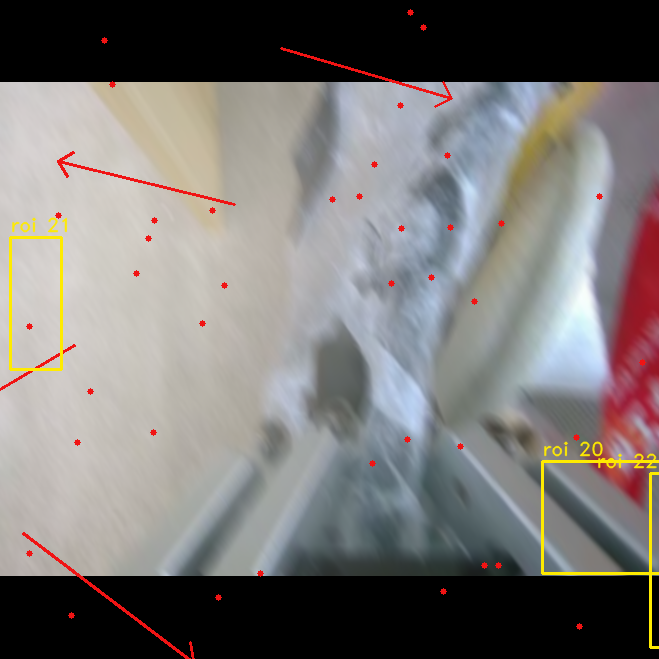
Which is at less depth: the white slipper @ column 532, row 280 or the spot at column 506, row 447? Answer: The spot at column 506, row 447, by the look of it.
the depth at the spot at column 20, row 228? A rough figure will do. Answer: Close to 53 centimeters.
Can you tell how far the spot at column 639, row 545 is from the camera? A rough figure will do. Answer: 7 centimeters from the camera.
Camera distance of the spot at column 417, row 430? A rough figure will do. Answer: It's 10 centimeters away.
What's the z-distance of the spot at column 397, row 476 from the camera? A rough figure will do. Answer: It's 9 centimeters away.
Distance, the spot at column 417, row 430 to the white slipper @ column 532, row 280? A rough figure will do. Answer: Straight line: 6 centimeters.
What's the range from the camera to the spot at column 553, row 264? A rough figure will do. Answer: About 11 centimeters.
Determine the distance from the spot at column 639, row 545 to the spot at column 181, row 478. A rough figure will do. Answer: Somewhere around 47 centimeters.
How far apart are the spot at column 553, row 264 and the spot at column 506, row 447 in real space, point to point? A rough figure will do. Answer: Roughly 5 centimeters in a straight line.
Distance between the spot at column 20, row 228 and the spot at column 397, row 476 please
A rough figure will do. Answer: Looks like 68 centimeters.
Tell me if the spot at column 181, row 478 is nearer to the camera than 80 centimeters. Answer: yep
